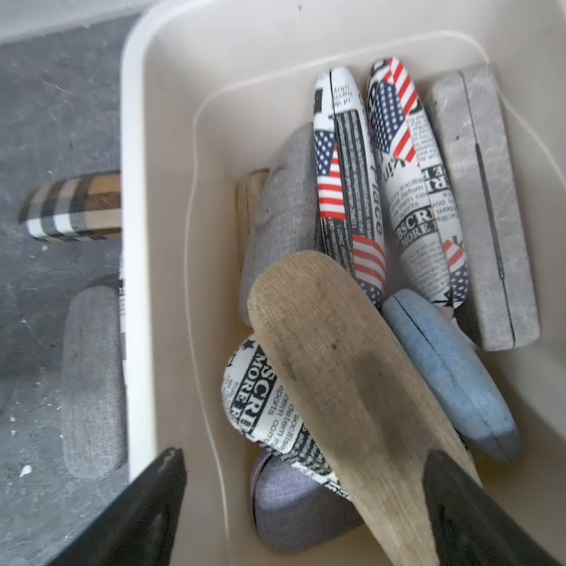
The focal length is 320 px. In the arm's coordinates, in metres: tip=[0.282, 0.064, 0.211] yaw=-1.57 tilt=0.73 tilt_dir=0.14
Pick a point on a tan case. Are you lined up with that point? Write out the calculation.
Tan case: pixel (343, 371)
Spot straight below the gripper: (322, 437)
Offset right in the picture ≈ 0.010 m
Offset up in the picture ≈ 0.025 m
Picture right, in the arm's axes = (cos(yaw), sin(yaw)) = (cos(-1.57), sin(-1.57)) = (0.001, -1.000)
Picture up, in the arm's axes = (-sin(yaw), cos(yaw)) = (1.000, 0.001)
Move = offset right × picture right + offset up × picture up = 0.010 × (0.001, -1.000) + 0.025 × (1.000, 0.001) = (0.025, -0.010) m
New position = tip + move = (0.282, 0.064) + (0.025, -0.010) = (0.307, 0.054) m
Distance to move = √(0.025² + (-0.010)²) = 0.027 m
Lined up (within 0.02 m)? 0.027 ≥ 0.02, so no
